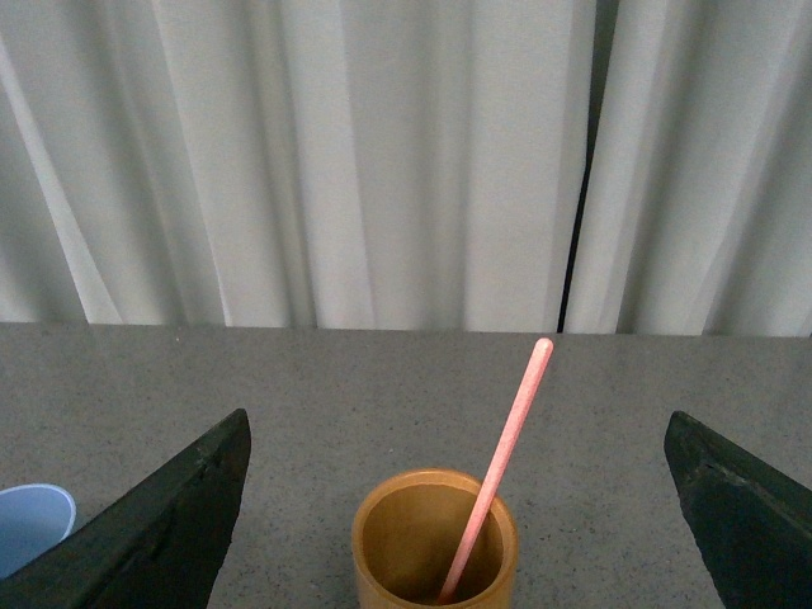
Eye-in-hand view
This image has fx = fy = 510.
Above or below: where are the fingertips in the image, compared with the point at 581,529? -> above
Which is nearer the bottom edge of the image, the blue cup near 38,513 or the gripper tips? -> the blue cup near 38,513
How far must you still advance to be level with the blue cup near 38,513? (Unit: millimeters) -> 125 millimeters
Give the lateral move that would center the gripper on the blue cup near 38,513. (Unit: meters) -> 0.232 meters to the left
